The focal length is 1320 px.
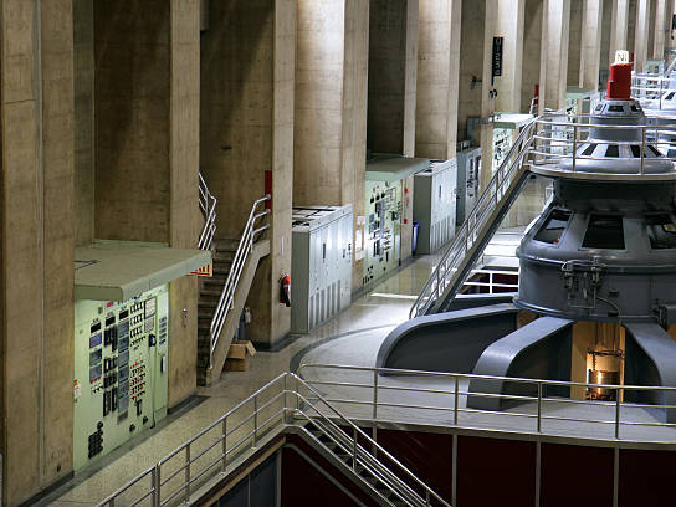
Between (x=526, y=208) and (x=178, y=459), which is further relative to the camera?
(x=526, y=208)

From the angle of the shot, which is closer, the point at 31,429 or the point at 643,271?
the point at 31,429

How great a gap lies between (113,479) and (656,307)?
8.62 m

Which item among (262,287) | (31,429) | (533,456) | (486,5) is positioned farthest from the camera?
(486,5)

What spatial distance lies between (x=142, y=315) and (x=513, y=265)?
12945 millimetres

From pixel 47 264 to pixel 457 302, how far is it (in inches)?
398

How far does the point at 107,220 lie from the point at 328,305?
7260 millimetres

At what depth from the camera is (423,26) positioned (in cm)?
3379

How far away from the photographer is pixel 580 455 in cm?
1737

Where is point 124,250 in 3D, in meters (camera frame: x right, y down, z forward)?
(-2.91, -0.04, 18.06)

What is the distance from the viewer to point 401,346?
2044 cm

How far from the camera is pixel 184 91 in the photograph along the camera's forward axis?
746 inches

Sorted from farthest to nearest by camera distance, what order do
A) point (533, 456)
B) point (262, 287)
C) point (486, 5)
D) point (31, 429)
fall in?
point (486, 5) > point (262, 287) > point (533, 456) > point (31, 429)

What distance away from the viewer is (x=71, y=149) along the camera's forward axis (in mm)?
15642

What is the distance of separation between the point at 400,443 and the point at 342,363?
3.53 meters

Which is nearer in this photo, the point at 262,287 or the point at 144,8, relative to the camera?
the point at 144,8

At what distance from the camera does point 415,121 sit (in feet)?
112

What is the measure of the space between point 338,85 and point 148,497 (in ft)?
39.2

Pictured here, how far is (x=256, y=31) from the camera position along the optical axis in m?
22.1

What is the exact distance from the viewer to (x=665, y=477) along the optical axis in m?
17.3

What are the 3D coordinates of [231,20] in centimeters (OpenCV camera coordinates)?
(-177, -389, 2207)

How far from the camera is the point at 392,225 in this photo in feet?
101

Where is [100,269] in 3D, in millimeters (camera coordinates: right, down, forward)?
(-3015, 197, 16736)
